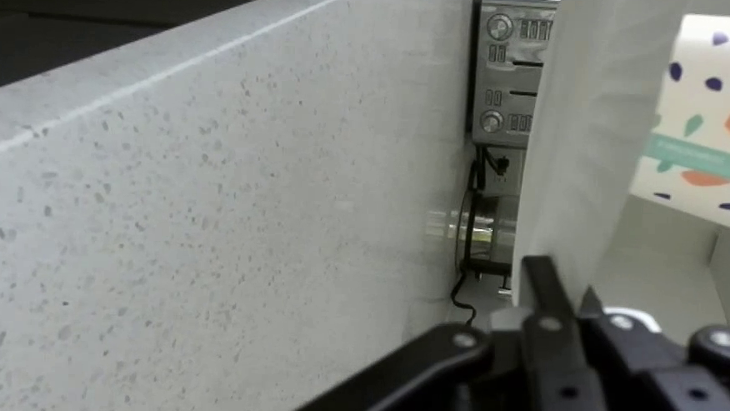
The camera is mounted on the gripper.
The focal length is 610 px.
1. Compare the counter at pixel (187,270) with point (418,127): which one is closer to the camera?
counter at pixel (187,270)
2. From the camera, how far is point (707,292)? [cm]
113.8
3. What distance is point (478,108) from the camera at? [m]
0.955
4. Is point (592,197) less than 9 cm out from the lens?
no
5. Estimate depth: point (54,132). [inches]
7.0
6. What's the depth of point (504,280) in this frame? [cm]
109.1
